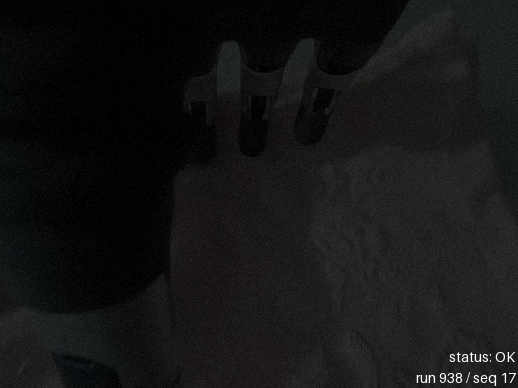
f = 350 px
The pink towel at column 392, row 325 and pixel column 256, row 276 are 72 millimeters apart.
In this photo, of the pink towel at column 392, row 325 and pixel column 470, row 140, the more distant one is pixel column 470, row 140.
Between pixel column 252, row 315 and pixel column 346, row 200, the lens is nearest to pixel column 252, row 315.
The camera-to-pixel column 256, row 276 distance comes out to 179 millimeters.
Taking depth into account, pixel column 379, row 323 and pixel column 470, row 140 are 116 millimeters apart.
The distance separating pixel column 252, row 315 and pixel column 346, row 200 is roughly 80 millimeters.
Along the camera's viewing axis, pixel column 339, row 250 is 190 millimeters out.
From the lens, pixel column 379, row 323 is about 180 millimeters away.
